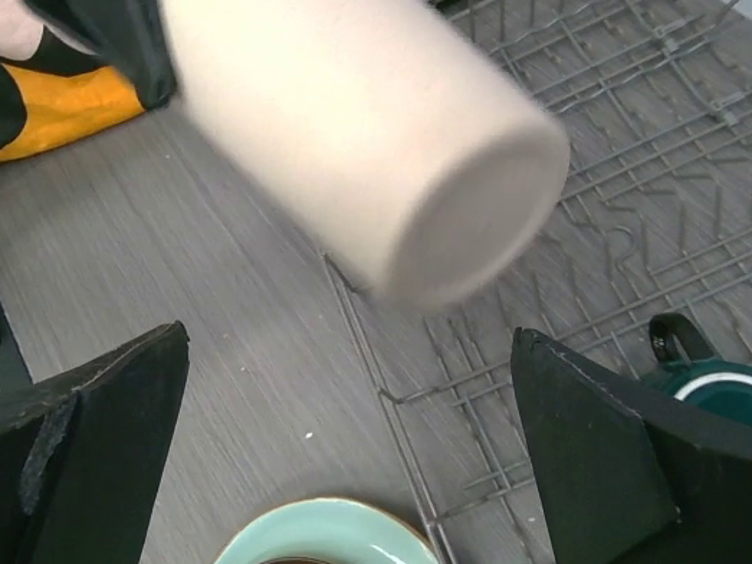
### If a gripper meant to grasp the rightmost of the beige handleless cup or the mug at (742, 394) in the image slipped onto the other one, which did it end up grasping?
the beige handleless cup

### A vertical partition drawn in the image halfway between the mug and the beige handleless cup splits the picture in two. Which part holds the beige handleless cup: left or right?
left

### If you read the image row by row starting at the bottom edge, which of the mug or the beige handleless cup comes up first?
the mug

